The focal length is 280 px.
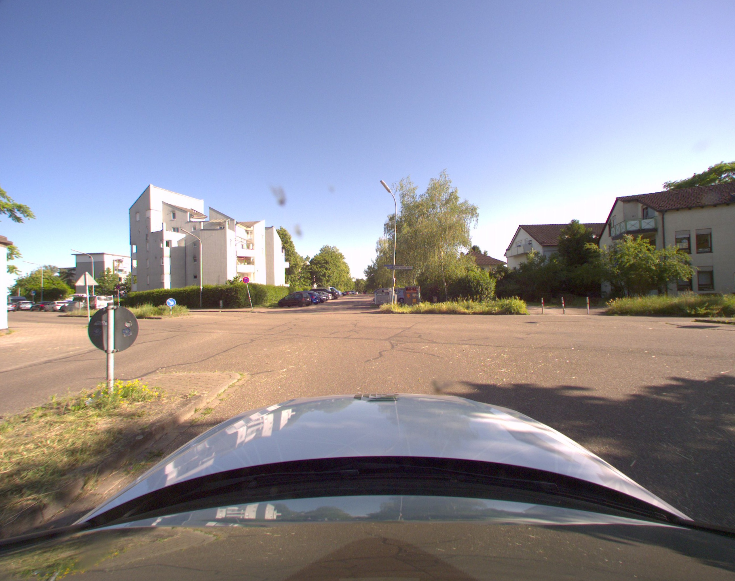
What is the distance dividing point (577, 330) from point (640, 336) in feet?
5.11

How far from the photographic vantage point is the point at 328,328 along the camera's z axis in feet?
37.8

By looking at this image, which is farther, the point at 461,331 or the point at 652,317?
the point at 652,317

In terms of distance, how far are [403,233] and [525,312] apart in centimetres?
1380

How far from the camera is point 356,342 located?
26.8 ft

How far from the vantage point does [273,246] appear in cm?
6106

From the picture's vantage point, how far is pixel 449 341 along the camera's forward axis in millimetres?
7925

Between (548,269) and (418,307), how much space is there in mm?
12952

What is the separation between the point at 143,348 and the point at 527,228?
147ft

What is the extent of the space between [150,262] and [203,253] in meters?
9.60

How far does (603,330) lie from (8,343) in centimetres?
2057

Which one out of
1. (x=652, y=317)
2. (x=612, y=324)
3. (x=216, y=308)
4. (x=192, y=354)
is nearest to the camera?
(x=192, y=354)

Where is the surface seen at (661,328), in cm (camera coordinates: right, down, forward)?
(954, 129, 910)

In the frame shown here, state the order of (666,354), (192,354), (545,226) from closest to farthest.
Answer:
(666,354) → (192,354) → (545,226)

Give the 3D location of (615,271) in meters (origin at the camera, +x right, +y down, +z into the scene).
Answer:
(17.61, -1.27, 19.96)

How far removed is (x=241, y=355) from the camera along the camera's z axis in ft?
22.3

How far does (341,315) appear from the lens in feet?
60.8

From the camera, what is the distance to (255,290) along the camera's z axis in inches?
1294

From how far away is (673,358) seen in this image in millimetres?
5614

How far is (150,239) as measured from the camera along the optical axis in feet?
148

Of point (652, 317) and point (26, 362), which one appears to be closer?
point (26, 362)

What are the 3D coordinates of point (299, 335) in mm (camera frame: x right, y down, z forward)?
(-2658, 1655, 9911)

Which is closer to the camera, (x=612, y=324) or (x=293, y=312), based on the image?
(x=612, y=324)
